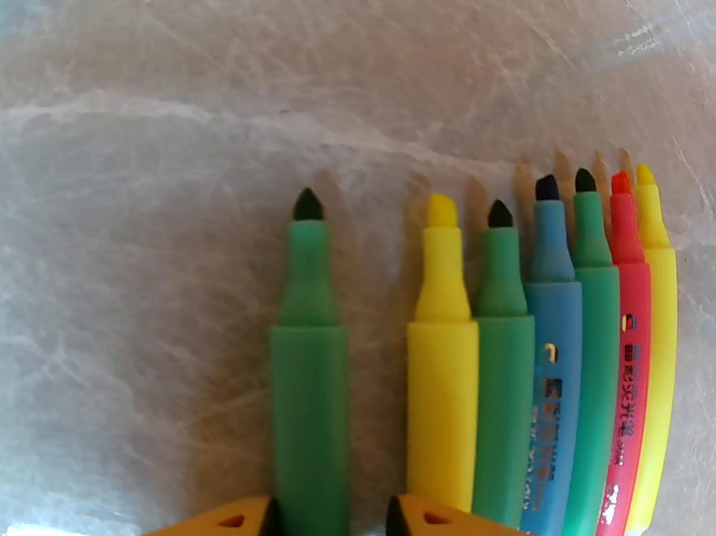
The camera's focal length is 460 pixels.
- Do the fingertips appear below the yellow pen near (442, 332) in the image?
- Yes
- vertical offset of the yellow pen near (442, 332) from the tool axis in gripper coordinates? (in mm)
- Up 35 millimetres
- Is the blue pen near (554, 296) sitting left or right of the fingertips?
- Right
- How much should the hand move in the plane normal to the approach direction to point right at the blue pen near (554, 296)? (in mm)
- Right 49 millimetres, up 39 millimetres
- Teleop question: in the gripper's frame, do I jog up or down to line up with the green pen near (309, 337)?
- Up
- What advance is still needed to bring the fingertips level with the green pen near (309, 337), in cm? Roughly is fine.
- About 1 centimetre
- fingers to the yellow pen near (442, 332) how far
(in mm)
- About 43 millimetres
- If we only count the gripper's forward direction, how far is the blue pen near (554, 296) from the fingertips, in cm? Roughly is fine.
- About 2 centimetres
